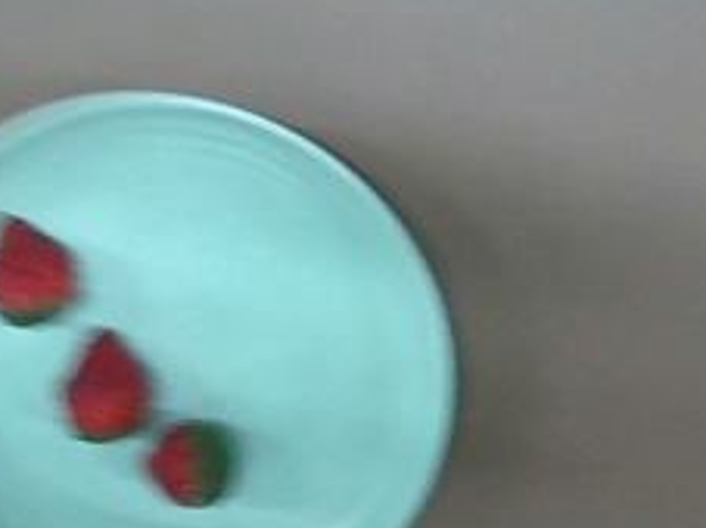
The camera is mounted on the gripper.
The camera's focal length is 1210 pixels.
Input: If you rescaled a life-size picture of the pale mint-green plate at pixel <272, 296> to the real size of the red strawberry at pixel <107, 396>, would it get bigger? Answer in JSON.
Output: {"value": "no"}
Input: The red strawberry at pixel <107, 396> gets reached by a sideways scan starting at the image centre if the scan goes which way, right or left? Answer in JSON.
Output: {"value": "left"}
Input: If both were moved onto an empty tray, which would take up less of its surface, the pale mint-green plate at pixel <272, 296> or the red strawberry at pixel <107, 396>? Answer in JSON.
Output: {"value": "the red strawberry"}
